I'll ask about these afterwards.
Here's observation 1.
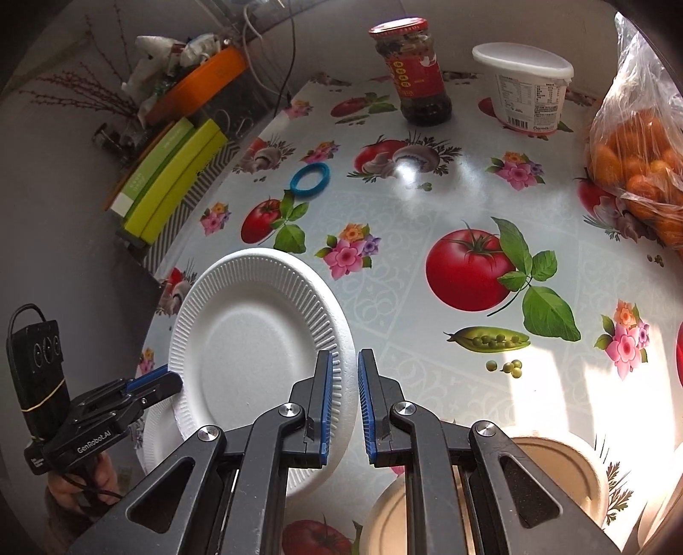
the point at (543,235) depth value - 0.157 meters.
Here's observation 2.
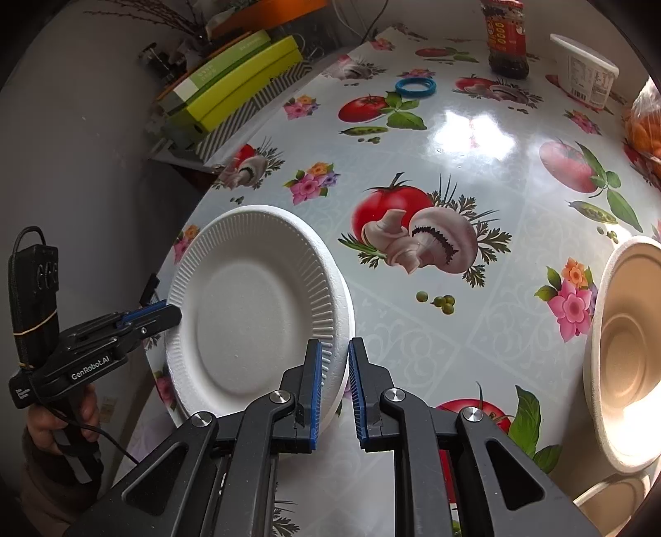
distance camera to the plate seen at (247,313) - 0.170 meters.
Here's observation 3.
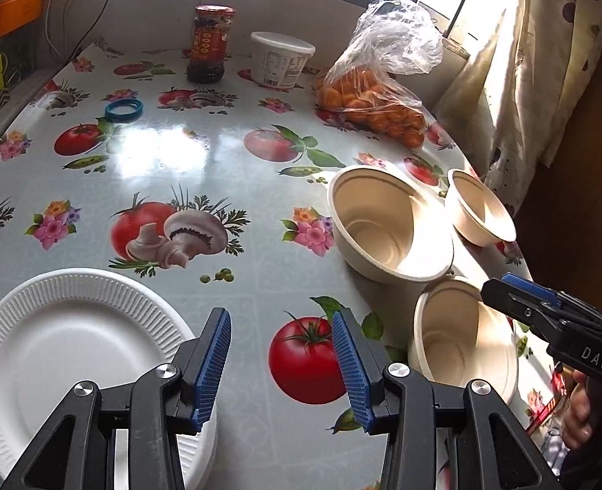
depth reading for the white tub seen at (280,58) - 0.404 meters.
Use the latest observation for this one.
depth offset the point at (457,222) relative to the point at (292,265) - 0.094 meters.
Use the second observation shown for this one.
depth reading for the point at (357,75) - 0.315 meters.
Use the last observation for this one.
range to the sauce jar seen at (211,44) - 0.353 meters.
